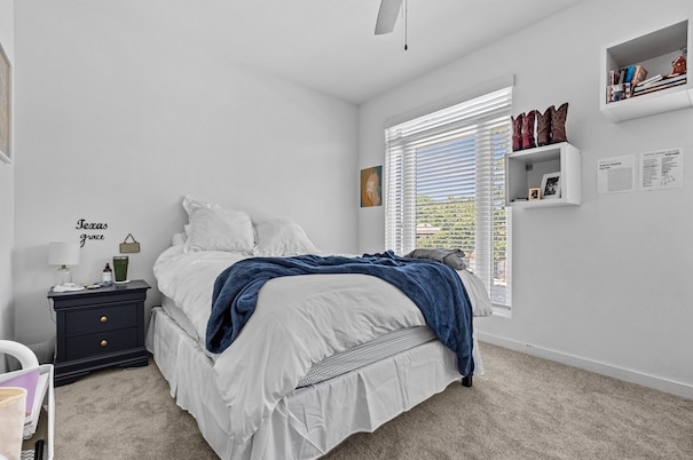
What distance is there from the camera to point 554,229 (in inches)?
106

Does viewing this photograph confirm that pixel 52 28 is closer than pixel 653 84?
No

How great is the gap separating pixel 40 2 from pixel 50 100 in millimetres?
678

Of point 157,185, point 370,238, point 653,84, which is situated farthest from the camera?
point 370,238

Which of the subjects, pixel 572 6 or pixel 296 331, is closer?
pixel 296 331

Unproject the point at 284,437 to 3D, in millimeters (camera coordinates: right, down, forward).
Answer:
(-230, 775, 1284)

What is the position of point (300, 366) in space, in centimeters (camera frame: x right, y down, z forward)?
(-17, 50, 125)

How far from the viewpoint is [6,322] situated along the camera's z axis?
2.13 metres

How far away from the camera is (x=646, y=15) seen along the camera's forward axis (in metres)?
2.29

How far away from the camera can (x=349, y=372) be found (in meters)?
1.54

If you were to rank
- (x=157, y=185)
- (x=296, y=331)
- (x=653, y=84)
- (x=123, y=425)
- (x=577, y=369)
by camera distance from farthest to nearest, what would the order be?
(x=157, y=185) > (x=577, y=369) > (x=653, y=84) > (x=123, y=425) > (x=296, y=331)

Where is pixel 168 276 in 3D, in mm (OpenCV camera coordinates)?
(-1187, 311, 2325)

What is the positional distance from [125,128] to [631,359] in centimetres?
410

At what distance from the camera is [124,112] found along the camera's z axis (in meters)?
2.84

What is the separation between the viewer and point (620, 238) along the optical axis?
2371 millimetres

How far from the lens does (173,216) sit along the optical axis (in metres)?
3.06

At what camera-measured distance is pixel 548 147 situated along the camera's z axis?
245 centimetres

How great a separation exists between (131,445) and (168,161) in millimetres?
2237

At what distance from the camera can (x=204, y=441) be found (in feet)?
5.23

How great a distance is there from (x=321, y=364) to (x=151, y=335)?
1.88 meters

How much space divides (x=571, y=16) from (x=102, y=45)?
359 centimetres

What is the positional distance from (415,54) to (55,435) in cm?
371

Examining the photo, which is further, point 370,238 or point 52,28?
point 370,238
